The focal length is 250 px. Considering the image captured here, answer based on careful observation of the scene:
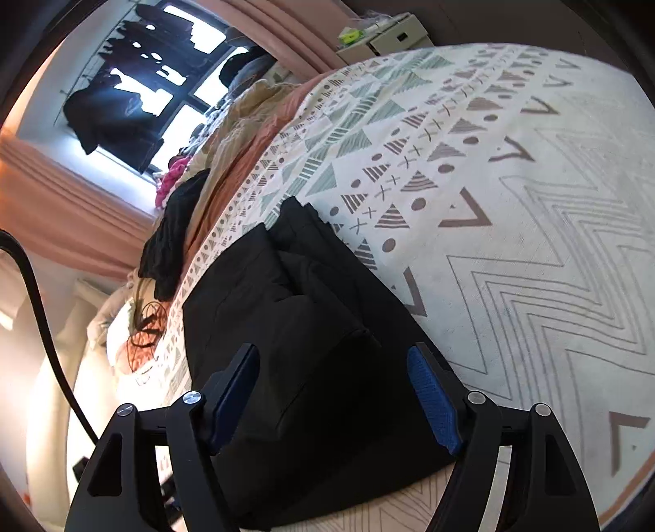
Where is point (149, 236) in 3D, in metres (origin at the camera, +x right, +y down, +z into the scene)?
(-1.184, -0.295, 1.313)

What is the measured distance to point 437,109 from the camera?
0.242 meters

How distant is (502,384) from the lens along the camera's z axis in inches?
4.55

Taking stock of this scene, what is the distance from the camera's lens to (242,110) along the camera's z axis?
89.9 cm

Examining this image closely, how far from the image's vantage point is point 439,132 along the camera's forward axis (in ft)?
0.736

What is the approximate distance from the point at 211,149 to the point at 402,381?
135.1 centimetres

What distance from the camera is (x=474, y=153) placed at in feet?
0.604

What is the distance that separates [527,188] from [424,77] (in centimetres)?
31.1

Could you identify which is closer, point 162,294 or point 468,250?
point 468,250

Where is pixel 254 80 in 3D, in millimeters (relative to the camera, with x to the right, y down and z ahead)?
(-462, -1199, 1092)

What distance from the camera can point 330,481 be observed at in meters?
0.142

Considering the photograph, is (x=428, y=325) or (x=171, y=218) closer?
(x=428, y=325)

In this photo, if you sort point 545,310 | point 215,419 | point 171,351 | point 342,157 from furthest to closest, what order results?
point 171,351 → point 342,157 → point 545,310 → point 215,419

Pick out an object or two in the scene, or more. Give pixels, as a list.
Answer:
- black garment [295, 327]

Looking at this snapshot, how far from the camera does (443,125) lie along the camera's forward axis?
0.224 metres

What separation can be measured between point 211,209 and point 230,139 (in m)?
0.345

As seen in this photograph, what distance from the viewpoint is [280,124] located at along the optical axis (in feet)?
2.174

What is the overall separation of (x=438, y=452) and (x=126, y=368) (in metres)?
1.254
